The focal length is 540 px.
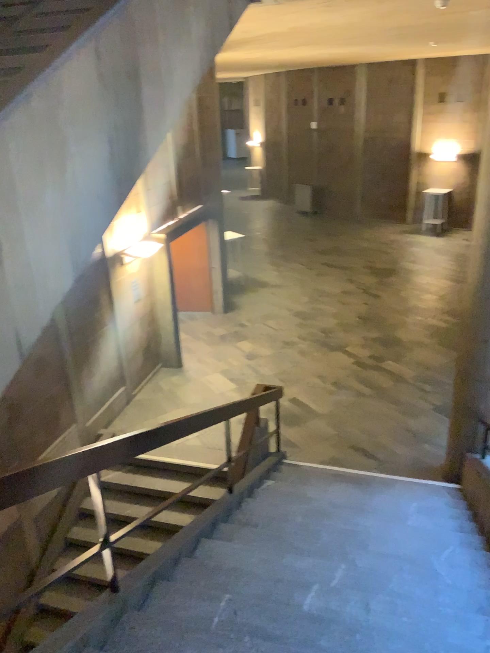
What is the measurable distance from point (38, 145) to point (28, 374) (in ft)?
2.93

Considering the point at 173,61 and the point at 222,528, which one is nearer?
the point at 173,61

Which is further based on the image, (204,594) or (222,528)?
(222,528)

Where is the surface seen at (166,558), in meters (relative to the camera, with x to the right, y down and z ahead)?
(-0.44, 1.35, 3.06)

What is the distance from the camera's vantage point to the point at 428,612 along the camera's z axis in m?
2.81

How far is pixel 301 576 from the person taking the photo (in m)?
3.14

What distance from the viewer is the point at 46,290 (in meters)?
2.22

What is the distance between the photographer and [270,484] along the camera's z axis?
4914 mm

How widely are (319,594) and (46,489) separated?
1716 mm

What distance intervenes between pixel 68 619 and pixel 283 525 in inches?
77.5

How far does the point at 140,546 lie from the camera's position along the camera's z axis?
3.03 meters

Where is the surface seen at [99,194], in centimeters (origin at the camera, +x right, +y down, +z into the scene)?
(-69, -60, 260)

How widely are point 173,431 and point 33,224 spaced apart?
1382 millimetres

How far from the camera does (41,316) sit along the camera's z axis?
218 centimetres

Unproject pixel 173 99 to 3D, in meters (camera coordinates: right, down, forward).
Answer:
(-0.42, -1.32, 3.26)

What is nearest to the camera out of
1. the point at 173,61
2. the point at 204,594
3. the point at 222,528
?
the point at 204,594

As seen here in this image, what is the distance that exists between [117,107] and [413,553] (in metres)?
3.31

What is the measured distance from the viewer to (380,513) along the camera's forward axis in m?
4.46

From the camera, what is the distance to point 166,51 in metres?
3.09

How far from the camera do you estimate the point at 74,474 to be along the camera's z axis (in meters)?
2.16

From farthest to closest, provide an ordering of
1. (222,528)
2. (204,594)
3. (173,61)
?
(222,528)
(173,61)
(204,594)

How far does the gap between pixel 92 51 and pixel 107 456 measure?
183 cm
